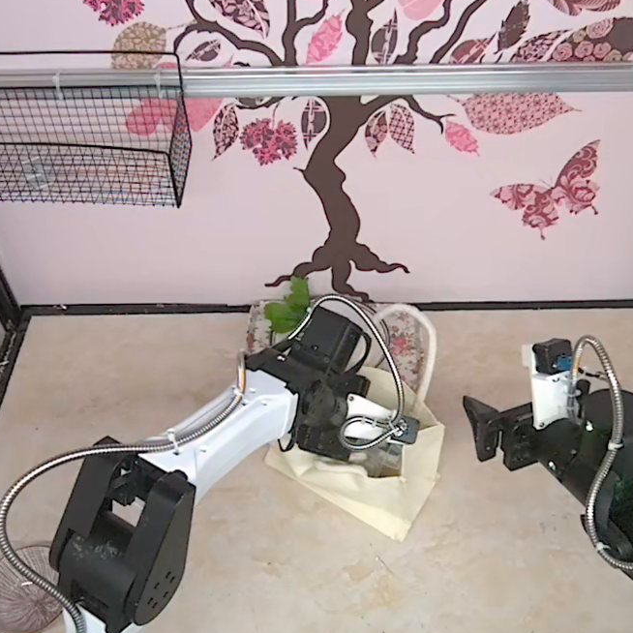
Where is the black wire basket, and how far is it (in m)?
(69, 128), 1.084 m
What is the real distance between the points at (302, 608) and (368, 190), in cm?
63.8
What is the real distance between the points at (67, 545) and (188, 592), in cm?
39.3
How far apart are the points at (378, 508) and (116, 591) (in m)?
0.488
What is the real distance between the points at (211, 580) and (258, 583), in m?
0.063
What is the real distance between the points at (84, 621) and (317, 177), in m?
0.757
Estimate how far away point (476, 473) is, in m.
1.017
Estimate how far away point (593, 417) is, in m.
0.635
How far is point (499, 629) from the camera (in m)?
0.880
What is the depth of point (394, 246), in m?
1.195
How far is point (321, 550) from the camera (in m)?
0.948
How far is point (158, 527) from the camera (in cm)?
52.5
